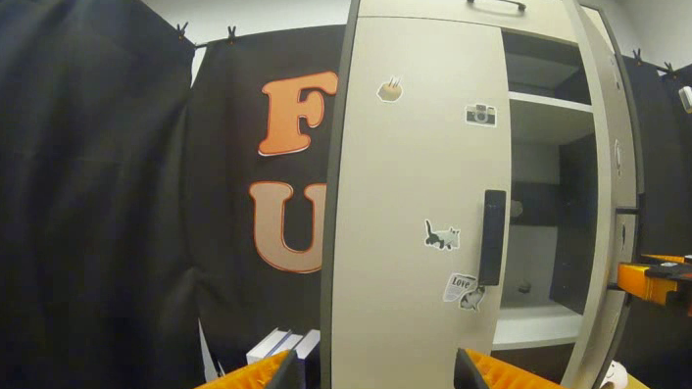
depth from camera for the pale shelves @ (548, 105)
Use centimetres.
Roughly 43.3 cm.
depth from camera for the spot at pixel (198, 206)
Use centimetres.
Roughly 103.4 cm.
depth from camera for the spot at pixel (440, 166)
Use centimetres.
Roughly 43.9 cm.
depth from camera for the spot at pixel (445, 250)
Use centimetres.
Roughly 42.9 cm.
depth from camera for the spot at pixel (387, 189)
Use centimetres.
Roughly 44.9 cm.
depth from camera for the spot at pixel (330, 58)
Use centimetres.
Roughly 102.1 cm.
